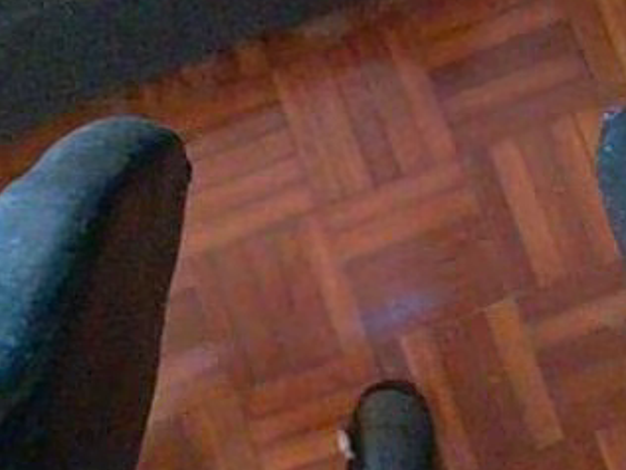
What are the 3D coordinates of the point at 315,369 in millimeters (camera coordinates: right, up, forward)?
(3, -117, 702)

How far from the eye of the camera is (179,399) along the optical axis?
727 mm

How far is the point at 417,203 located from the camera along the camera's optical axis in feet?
2.243

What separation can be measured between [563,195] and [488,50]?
0.141m

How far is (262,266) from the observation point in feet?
2.331

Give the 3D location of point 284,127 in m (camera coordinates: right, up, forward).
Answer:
(-0.025, 0.094, 0.704)

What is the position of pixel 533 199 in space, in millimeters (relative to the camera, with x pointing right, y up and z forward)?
(190, 30, 668)

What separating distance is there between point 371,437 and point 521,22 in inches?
14.61

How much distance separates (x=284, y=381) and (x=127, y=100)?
11.34 inches

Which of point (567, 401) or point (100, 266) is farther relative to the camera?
point (567, 401)

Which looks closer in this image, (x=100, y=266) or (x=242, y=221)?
(x=100, y=266)

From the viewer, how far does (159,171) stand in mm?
91

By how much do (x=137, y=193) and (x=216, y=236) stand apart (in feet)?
2.098

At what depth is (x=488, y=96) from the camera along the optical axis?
26.49 inches

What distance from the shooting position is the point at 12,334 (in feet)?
0.198

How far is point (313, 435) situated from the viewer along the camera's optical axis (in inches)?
27.70

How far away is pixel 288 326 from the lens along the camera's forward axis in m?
0.707

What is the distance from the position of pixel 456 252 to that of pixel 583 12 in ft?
0.769

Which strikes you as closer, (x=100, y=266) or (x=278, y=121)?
(x=100, y=266)

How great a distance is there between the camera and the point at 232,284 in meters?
0.716

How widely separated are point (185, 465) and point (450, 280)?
0.943 ft
